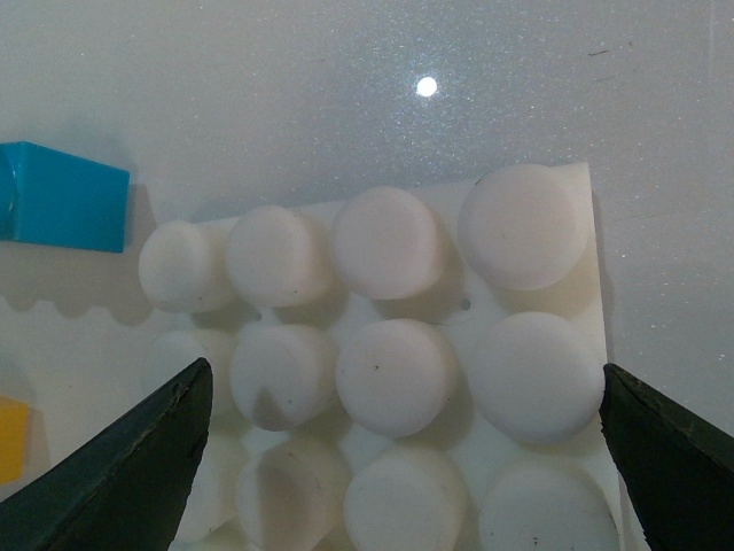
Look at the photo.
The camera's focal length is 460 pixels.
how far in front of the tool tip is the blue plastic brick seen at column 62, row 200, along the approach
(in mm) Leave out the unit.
71
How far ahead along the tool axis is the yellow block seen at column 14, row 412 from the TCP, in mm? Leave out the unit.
58
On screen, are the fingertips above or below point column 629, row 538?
Above
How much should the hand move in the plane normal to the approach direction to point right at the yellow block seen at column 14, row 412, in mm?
left by 153, down by 70
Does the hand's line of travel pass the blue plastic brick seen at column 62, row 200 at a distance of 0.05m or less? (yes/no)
No
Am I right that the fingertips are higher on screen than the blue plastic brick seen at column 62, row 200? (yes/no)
No
